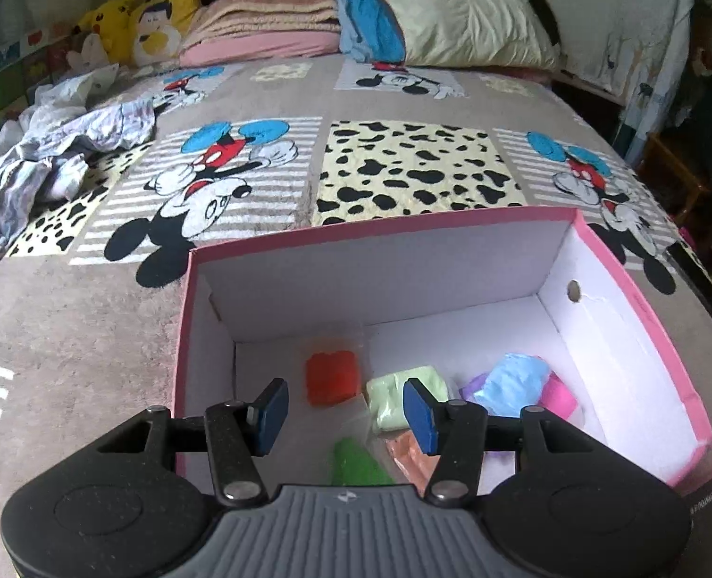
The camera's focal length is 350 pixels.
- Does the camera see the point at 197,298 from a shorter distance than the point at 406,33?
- yep
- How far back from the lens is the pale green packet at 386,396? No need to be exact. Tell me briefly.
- Close to 226 mm.
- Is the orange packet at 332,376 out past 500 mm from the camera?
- nope
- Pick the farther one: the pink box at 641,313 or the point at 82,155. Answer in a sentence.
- That's the point at 82,155.
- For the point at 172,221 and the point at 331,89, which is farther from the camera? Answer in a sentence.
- The point at 331,89 is farther.
